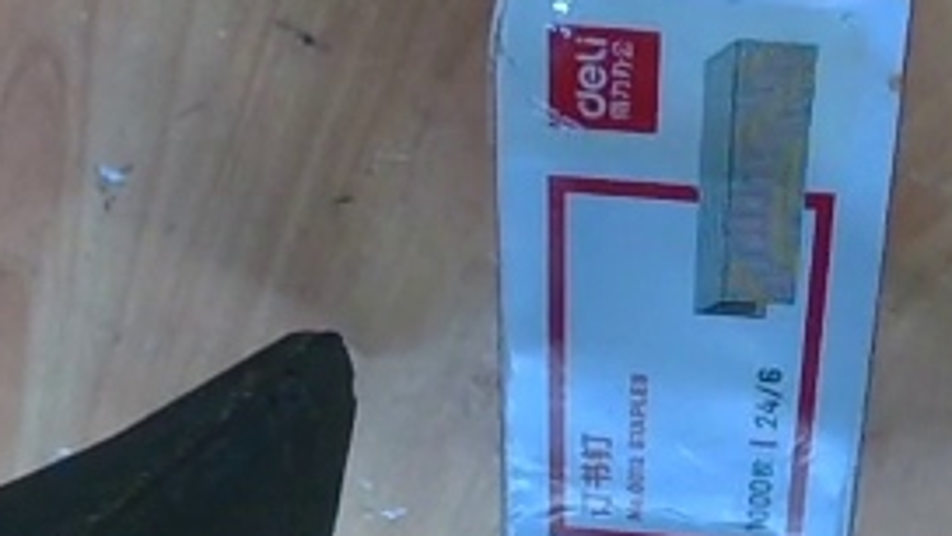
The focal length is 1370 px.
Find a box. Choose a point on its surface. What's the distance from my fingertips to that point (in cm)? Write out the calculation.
Where the fingertips would meet: at (676, 379), depth ≈ 14.9 cm
Box: at (698, 82), depth ≈ 12.2 cm
Ahead = object depth - fingertip depth = 12.2 - 14.9 = -2.7 cm
Right of the fingertips ≈ 0.2 cm
Down from the fingertips ≈ -3.0 cm
Distance = sqrt(ahead^2 + right^2 + down^2) = sqrt((-2.7)^2 + 0.2^2 + (-3.0)^2) = 4.0 cm
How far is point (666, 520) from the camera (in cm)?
14.5
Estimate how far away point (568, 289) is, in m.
0.133
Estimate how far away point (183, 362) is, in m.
0.158
